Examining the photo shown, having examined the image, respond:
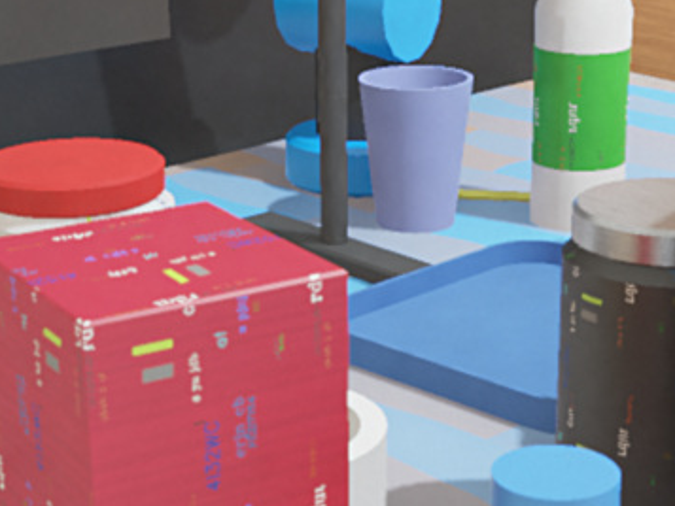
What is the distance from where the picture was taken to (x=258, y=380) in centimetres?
40.9

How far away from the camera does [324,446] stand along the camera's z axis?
42.5 centimetres

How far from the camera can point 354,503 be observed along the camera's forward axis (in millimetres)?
654

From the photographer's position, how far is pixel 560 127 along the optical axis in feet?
3.498

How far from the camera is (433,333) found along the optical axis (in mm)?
905
